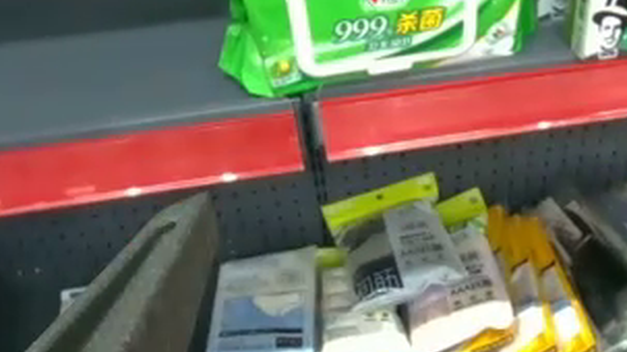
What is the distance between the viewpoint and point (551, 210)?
0.93m

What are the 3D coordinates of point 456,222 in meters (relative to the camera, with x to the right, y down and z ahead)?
(0.192, 0.062, 0.895)

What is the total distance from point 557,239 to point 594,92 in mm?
475

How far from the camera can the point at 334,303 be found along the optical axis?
83.4cm

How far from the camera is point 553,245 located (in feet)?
2.93

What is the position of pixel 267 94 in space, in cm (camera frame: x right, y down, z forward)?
(-2.7, -5.3, 46.8)

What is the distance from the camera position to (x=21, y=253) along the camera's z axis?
3.135ft

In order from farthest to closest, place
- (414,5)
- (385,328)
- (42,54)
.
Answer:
(385,328) → (42,54) → (414,5)

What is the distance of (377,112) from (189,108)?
12.2cm

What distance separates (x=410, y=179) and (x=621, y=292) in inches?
12.44

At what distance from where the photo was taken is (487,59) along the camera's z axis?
1.551 ft

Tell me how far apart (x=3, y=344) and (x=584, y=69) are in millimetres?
799

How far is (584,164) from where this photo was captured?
924 mm

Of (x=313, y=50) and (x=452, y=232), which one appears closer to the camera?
(x=313, y=50)

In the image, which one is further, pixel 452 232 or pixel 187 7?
pixel 452 232

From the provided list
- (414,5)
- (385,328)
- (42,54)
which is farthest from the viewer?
(385,328)

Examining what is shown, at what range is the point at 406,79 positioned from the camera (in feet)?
1.52

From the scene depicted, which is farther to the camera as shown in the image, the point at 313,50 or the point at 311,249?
the point at 311,249

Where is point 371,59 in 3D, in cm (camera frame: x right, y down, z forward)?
(3.9, -7.5, 45.1)

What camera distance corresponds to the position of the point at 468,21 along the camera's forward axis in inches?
17.46

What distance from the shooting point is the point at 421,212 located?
870 millimetres

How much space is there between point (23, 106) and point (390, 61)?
24.3 centimetres

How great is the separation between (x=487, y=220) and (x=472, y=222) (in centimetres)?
2.7
